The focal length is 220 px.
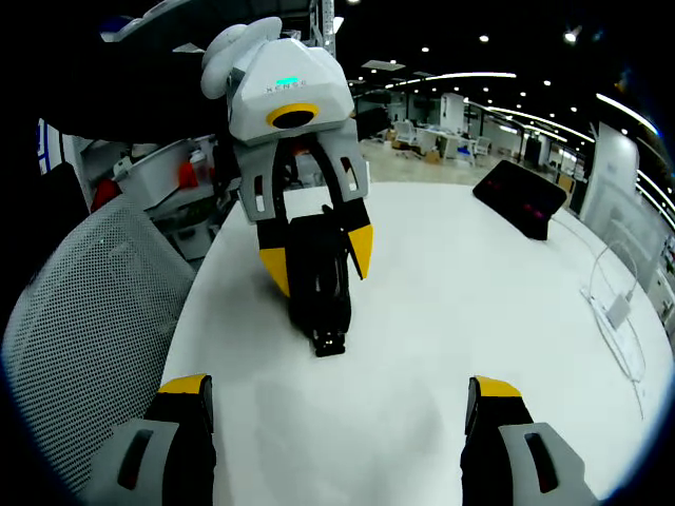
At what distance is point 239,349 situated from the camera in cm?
17.7

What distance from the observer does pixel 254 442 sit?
4.49 inches

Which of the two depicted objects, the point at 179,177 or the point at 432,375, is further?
the point at 179,177

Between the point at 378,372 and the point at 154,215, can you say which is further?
the point at 154,215

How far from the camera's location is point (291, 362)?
0.17 m

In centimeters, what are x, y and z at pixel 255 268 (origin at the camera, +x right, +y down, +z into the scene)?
(-10.6, 0.0, 26.8)

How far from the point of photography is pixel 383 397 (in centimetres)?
14.3

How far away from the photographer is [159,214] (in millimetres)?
829

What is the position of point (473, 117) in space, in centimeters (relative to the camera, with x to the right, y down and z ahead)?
(331.6, -376.4, 386.2)

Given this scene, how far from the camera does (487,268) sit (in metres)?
0.25

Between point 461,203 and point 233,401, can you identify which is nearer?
point 233,401

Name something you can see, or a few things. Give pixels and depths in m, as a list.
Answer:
- tape measure (316,269): 0.157 m

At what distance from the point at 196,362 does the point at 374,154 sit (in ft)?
13.65

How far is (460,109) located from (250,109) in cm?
613.2

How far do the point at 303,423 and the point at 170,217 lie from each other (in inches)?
70.97

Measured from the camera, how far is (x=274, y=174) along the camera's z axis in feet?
0.50

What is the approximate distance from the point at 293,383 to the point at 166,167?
119.0cm

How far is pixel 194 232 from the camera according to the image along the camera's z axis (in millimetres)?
1224
